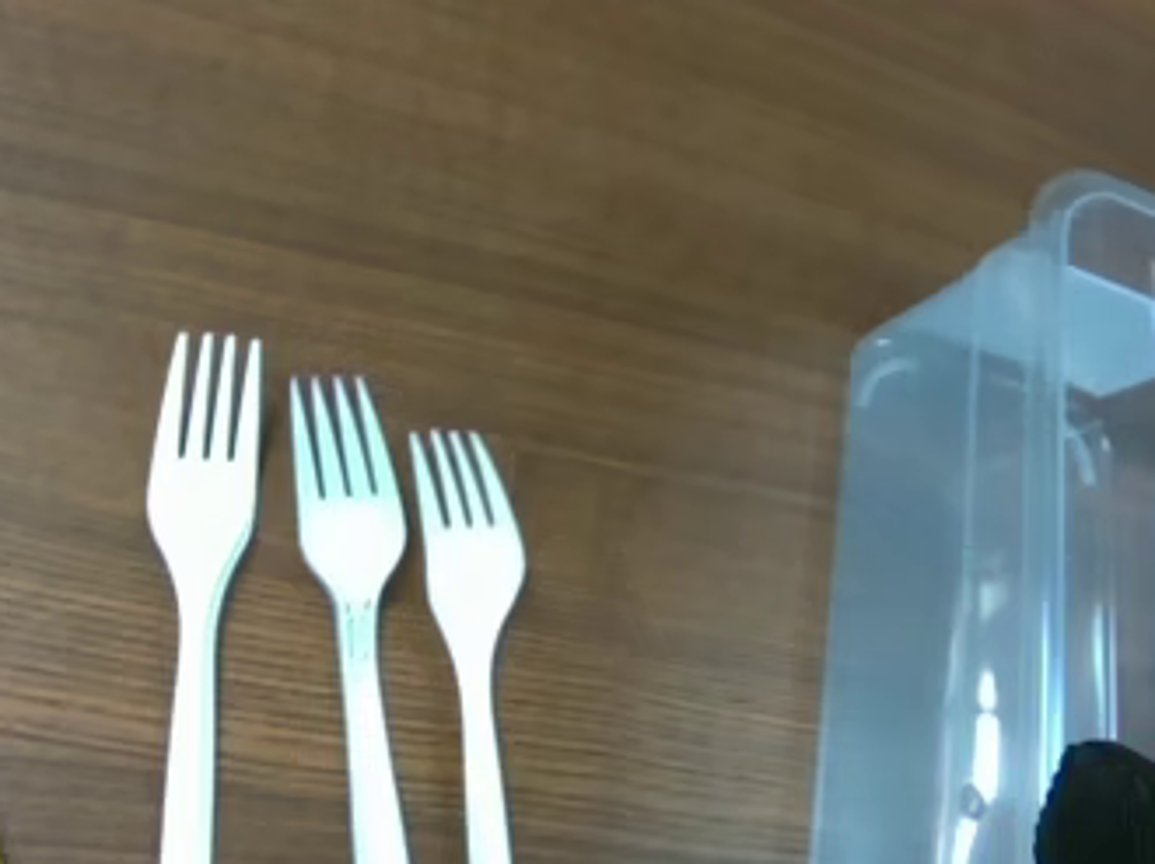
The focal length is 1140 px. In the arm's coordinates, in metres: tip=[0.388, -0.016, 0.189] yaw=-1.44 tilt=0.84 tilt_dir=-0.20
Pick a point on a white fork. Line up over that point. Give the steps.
White fork: at (348, 480)
Going straight down, the gripper lands at: (225, 780)
Offset right in the picture ≈ 0.024 m
Offset up in the picture ≈ 0.076 m
Picture right, in the arm's axes = (cos(yaw), sin(yaw)) = (cos(-1.44), sin(-1.44)) = (0.130, -0.991)
Picture up, in the arm's axes = (-sin(yaw), cos(yaw)) = (0.991, 0.130)
Move = offset right × picture right + offset up × picture up = 0.024 × (0.130, -0.991) + 0.076 × (0.991, 0.130) = (0.078, -0.014) m
New position = tip + move = (0.388, -0.016) + (0.078, -0.014) = (0.466, -0.030) m
Distance to move = √(0.078² + (-0.014)²) = 0.079 m
Lined up already (within 0.02 m)? 0.079 ≥ 0.02, so no
